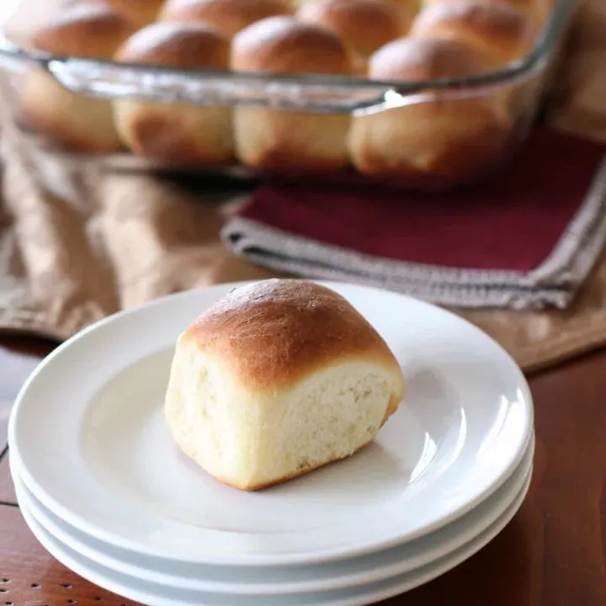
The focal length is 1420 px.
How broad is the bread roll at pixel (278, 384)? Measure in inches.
Looks like 2.4 in.
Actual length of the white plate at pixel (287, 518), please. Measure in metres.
around 0.163 m
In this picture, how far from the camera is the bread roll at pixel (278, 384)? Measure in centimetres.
43.6 cm from the camera.
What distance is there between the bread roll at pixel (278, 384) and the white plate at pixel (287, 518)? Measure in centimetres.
My estimate is 4.1 cm.
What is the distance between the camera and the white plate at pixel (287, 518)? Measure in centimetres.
That's 42.6 cm.
